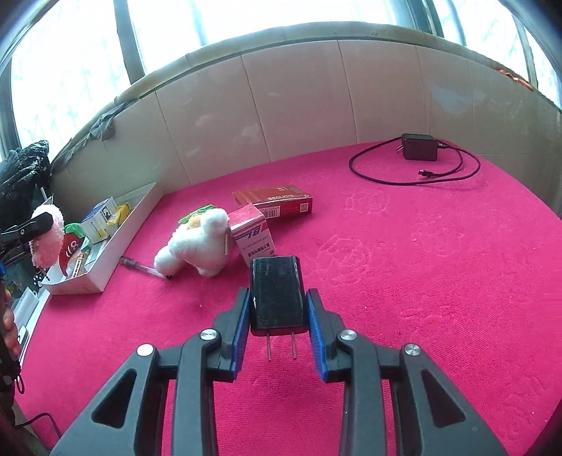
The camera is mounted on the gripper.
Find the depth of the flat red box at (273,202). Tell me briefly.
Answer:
9.3 inches.
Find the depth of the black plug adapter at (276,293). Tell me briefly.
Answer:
4.3 inches.
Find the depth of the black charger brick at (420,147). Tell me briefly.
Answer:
11.6 inches.
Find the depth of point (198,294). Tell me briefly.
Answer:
8.1 inches.
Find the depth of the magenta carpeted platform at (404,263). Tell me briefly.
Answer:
6.7 inches.
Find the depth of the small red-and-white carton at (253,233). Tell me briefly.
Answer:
7.8 inches.
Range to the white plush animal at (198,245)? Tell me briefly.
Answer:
The white plush animal at (198,245) sits about 7.3 inches away.
